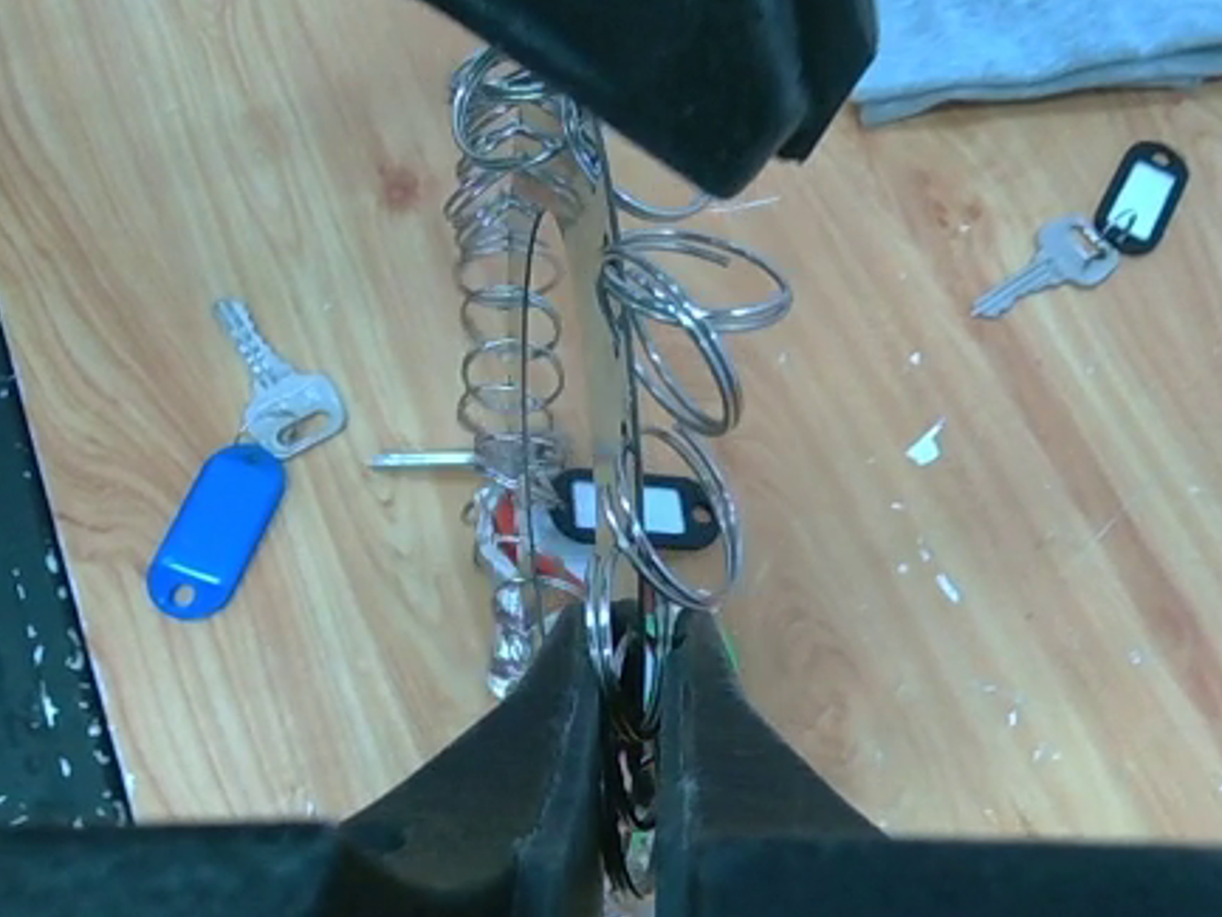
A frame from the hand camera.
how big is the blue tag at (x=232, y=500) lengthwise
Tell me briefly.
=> Roughly 4.8 cm at its longest.
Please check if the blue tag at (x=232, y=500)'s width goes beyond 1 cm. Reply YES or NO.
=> YES.
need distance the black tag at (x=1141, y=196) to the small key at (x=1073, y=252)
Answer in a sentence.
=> That's roughly 3.3 cm.
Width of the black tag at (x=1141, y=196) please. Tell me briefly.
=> Approximately 2.2 cm.
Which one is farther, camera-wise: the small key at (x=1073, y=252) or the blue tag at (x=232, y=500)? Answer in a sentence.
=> The more distant is the small key.
